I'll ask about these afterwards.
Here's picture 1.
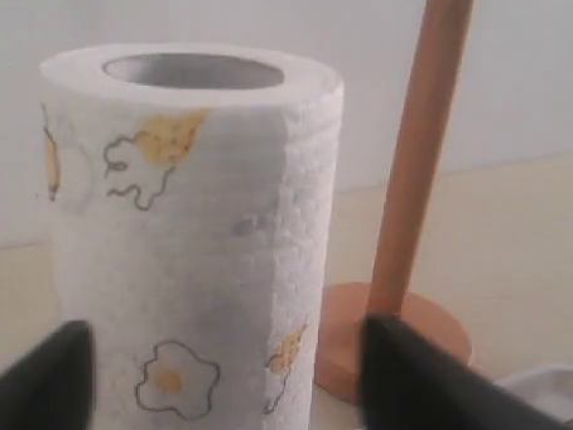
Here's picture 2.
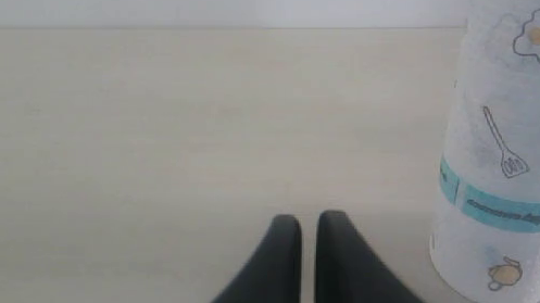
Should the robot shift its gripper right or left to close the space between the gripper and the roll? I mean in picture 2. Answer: Right.
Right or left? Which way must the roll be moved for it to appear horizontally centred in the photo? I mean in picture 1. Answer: Right.
